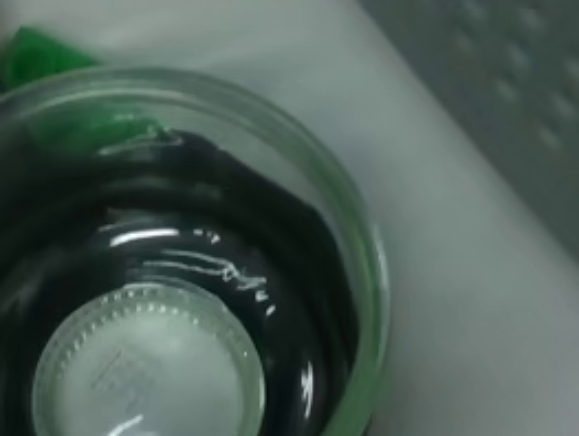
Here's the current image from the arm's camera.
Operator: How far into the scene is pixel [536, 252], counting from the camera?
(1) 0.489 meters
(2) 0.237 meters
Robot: (2)
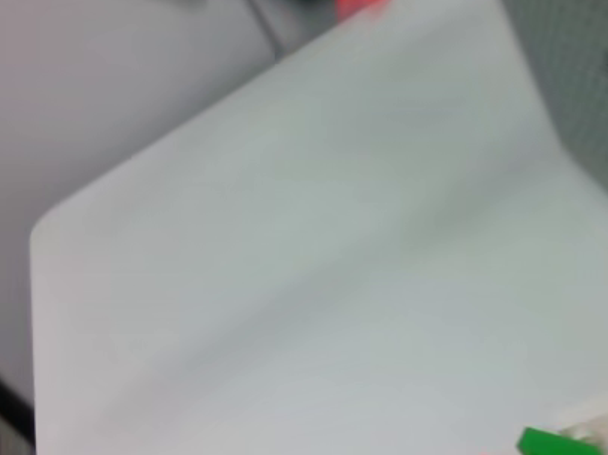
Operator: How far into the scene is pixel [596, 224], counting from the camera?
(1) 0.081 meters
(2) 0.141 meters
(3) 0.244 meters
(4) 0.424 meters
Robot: (4)
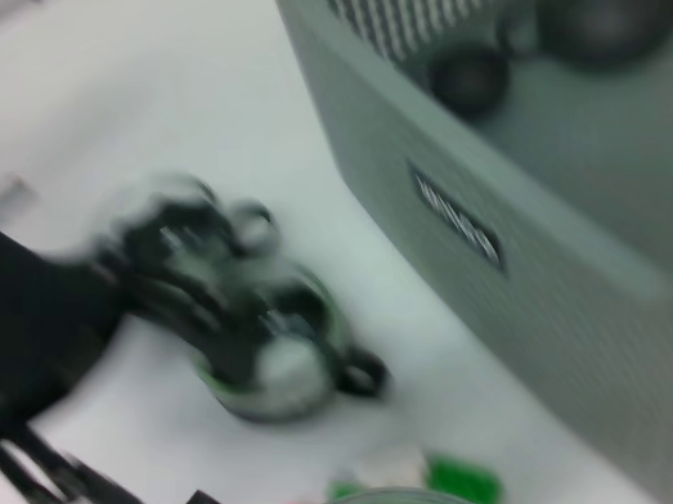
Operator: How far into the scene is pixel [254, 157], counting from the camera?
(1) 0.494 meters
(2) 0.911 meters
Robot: (1)
